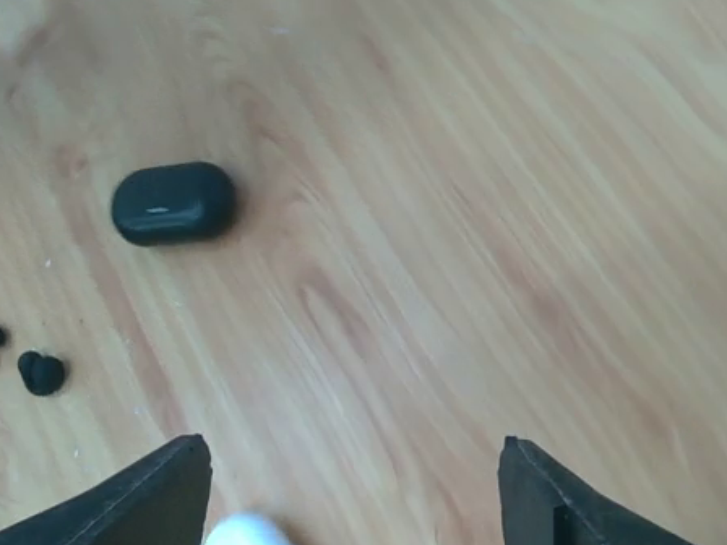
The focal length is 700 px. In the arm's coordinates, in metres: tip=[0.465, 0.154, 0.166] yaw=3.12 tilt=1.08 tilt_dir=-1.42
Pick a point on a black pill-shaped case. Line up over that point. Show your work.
Black pill-shaped case: pixel (176, 198)
Going straight down, the gripper lands at: (470, 476)
Gap right in the image ≈ -0.134 m
Gap up in the image ≈ 0.132 m
Image right, in the arm's axes = (cos(yaw), sin(yaw)) = (cos(3.12), sin(3.12)) = (-1.000, 0.022)
Image up, in the arm's axes = (-sin(yaw), cos(yaw)) = (-0.022, -1.000)
Move = gap right × image right + gap up × image up = -0.134 × (-1.000, 0.022) + 0.132 × (-0.022, -1.000) = (0.131, -0.135) m
Target = tip + move = (0.465, 0.154) + (0.131, -0.135) = (0.596, 0.019) m
Length of the move = √(0.131² + (-0.135)²) = 0.188 m
Lined up to begin with (within 0.02 m)? 0.188 ≥ 0.02, so no
